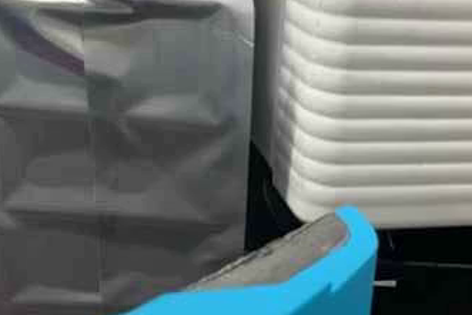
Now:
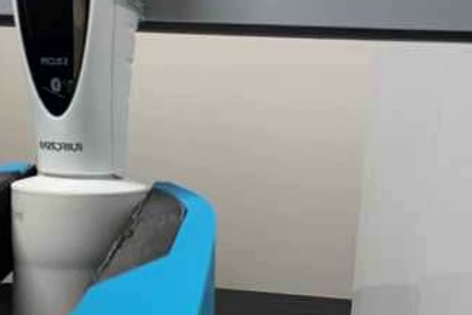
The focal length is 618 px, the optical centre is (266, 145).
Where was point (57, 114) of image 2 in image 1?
out of view
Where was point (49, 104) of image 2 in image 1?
out of view
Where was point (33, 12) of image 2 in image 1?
out of view
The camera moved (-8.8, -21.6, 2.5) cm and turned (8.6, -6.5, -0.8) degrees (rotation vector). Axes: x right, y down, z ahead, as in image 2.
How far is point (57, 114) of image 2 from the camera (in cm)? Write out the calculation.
Same point in image 1: out of view, so can't triangulate
Depth by eye ≈ 12.0 cm
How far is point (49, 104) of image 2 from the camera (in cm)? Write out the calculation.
Same point in image 1: out of view, so can't triangulate
Depth by eye ≈ 11.9 cm
